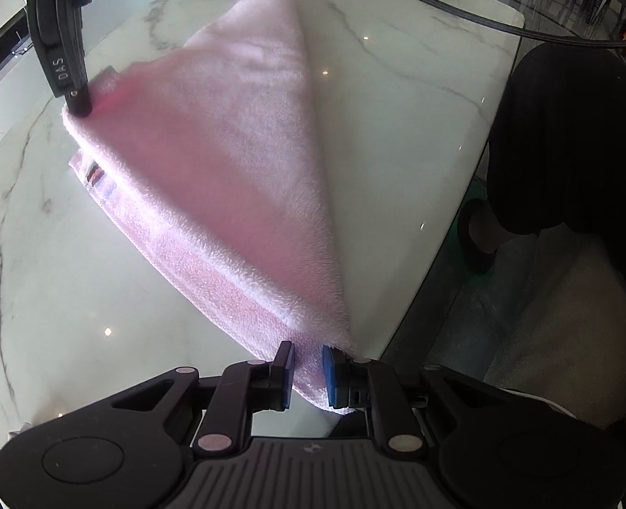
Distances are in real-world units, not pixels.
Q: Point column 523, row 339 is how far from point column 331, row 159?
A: 28.5 cm
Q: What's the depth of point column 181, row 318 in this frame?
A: 17.3 cm
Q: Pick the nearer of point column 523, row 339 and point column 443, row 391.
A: Point column 443, row 391
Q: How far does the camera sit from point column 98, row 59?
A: 31.3 cm
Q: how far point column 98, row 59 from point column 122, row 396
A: 46.2 cm
